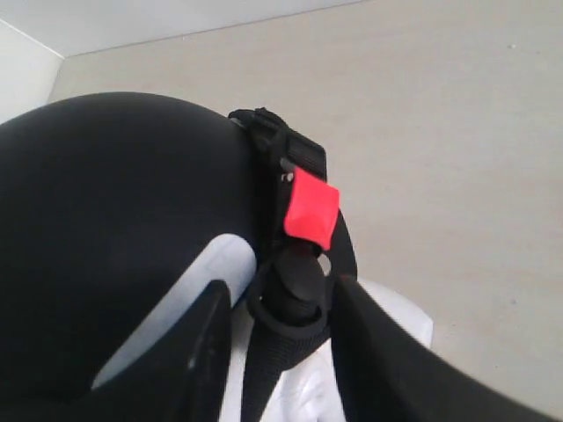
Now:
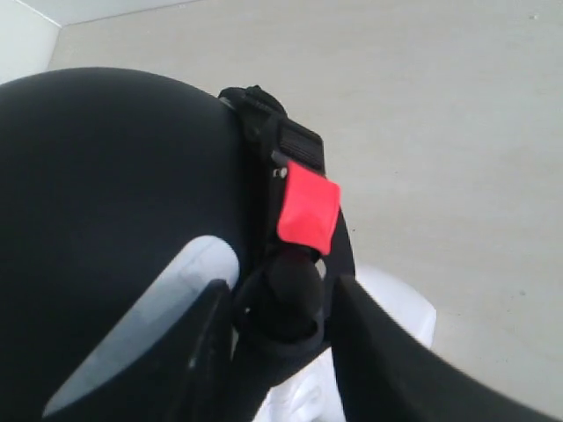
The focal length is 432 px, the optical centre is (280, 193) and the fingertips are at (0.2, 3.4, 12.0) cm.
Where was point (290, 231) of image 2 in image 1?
[296, 227]
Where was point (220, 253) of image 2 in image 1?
[239, 248]
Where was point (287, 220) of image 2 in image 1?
[293, 218]
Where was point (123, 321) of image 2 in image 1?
[160, 305]
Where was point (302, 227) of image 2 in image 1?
[306, 224]
